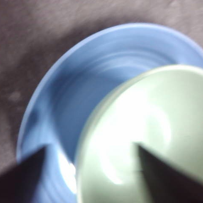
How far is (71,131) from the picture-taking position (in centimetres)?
16.2

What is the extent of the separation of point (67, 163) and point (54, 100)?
0.056 meters

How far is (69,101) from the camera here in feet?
0.517

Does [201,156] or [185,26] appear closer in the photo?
[201,156]

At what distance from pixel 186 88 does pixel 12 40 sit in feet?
0.456

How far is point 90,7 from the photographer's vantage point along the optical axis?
162mm

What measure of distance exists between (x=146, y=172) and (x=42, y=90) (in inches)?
3.55

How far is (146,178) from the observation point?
0.316 feet

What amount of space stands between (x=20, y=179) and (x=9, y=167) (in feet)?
0.273

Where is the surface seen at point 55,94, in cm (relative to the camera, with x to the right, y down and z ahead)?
(-3.6, -0.6, 14.8)

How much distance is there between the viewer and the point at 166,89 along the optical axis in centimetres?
16.0

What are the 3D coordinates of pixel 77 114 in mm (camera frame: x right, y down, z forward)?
(-20, 11, 163)

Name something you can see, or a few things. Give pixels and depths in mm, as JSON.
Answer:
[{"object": "bowl", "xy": [165, 127], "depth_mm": 182}]

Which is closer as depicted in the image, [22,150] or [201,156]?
[22,150]

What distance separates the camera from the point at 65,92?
15.2 centimetres

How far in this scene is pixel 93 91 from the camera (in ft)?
0.549

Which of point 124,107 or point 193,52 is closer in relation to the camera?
point 124,107

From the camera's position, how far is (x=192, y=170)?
179 mm
